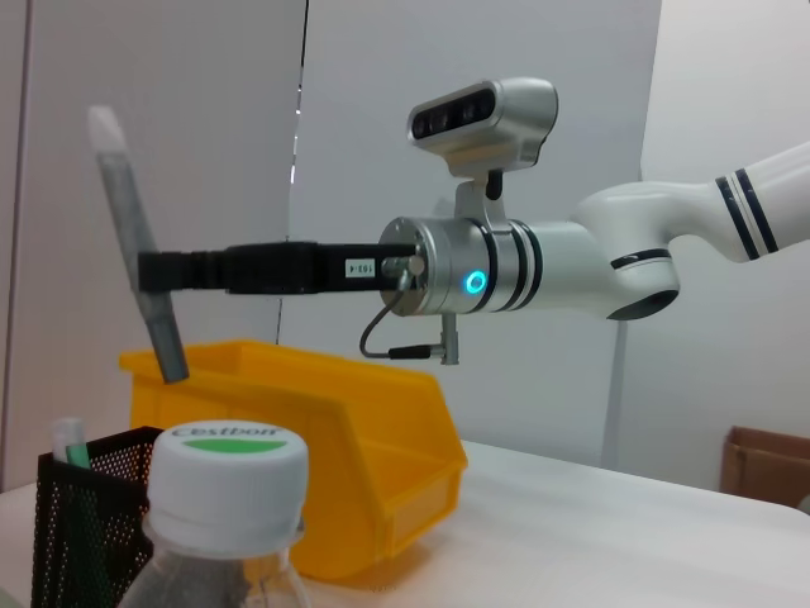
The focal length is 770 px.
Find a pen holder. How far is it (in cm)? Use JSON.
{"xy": [91, 545], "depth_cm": 33.7}
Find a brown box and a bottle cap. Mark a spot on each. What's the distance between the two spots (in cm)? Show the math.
Brown box: pixel (766, 465), depth ≈ 210.3 cm
Bottle cap: pixel (225, 478), depth ≈ 14.7 cm
Difference in the image plane ≈ 110.3 cm
Depth difference = 210.3 - 14.7 = 195.6 cm
Straight-line distance = sqrt(difference in the image plane^2 + depth difference^2) = sqrt(110.3^2 + 195.6^2) = 224.6 cm
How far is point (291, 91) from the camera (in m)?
0.90
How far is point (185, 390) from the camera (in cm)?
51.7
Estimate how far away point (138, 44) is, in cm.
65.7
